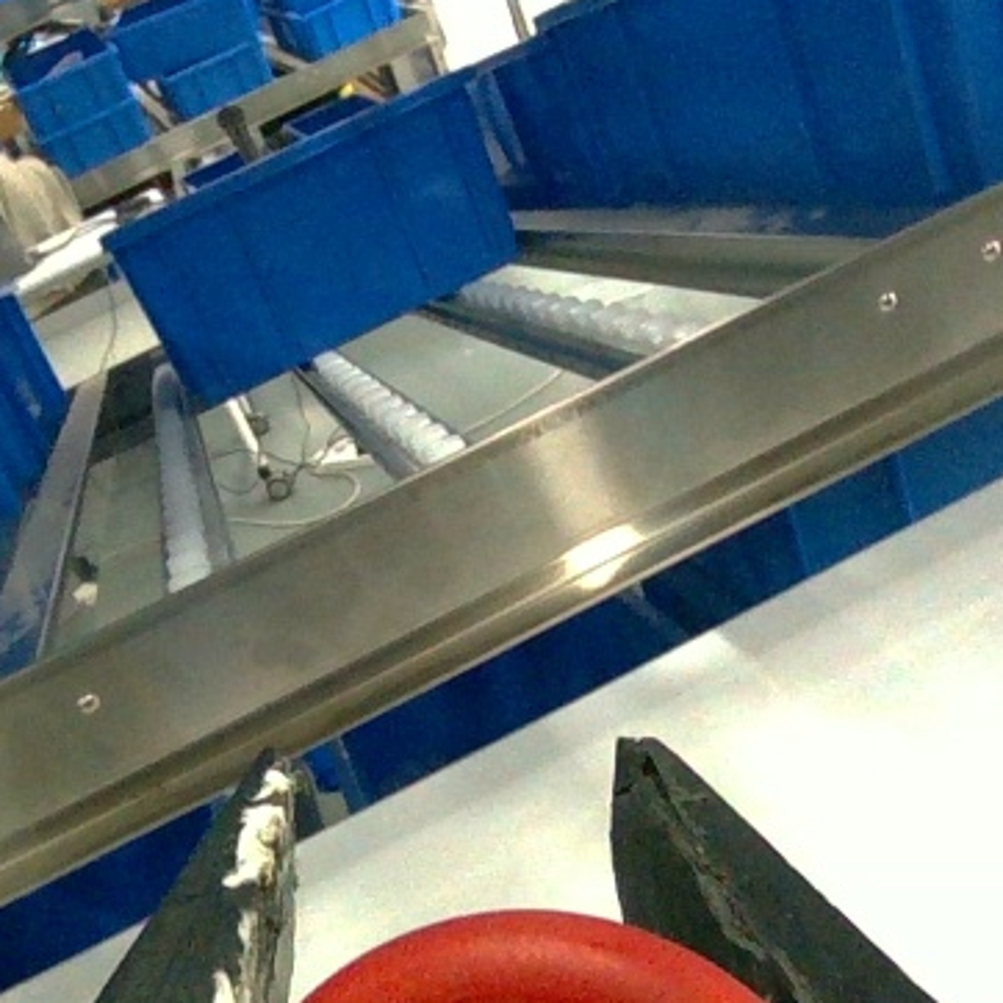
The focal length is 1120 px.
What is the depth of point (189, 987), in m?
0.068
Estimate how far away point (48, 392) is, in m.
1.218
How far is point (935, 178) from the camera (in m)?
0.568
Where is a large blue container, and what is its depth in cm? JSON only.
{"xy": [378, 214], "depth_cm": 96.7}
